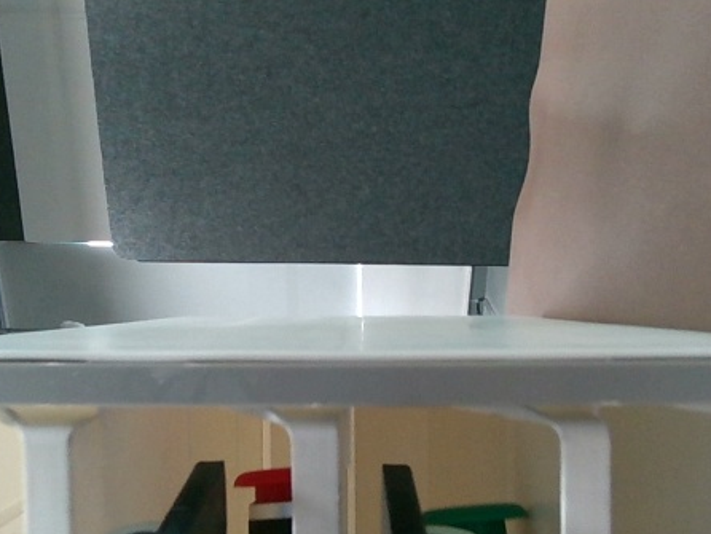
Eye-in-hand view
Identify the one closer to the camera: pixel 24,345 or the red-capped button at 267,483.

pixel 24,345

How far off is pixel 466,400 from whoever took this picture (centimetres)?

approximately 14.7 cm

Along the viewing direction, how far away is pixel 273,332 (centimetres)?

approximately 21.8 cm

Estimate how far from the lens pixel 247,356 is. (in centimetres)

approximately 14.7 cm

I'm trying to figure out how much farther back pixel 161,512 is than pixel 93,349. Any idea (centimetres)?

approximately 3.5 cm

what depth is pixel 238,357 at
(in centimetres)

approximately 14.7 cm

